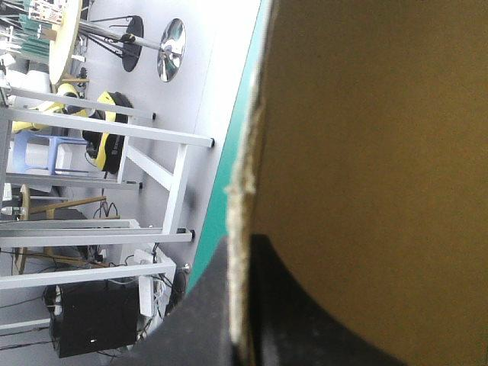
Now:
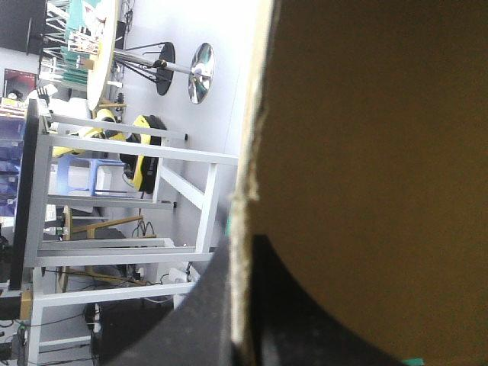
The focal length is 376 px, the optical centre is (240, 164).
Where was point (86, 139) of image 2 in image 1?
[47, 113]
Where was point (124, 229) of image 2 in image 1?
[86, 209]
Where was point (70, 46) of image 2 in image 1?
[31, 13]
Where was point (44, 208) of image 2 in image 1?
[3, 186]
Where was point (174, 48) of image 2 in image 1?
[143, 22]
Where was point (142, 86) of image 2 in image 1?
[107, 61]
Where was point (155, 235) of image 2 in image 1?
[119, 217]
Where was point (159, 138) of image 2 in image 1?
[125, 116]
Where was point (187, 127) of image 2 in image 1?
[155, 106]
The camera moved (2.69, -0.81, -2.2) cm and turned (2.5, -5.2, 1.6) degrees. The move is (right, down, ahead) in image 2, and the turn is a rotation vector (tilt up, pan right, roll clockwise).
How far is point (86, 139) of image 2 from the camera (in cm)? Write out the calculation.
Same point in image 1: (47, 113)
Lens distortion: small
Corrected for the turn = (47, 113) rotated by (-2.5, 5.2, -1.6) degrees = (88, 136)
Shift in y = 136 - 139 = -3 px, too small to triangulate
Estimated depth ≈ 187.8 cm
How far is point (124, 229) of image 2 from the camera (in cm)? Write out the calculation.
Same point in image 1: (86, 209)
Lens distortion: small
Corrected for the turn = (86, 209) rotated by (-2.5, 5.2, -1.6) degrees = (125, 228)
Shift in x = 125 - 124 = 1 px, too small to triangulate
Estimated depth ≈ 434.5 cm
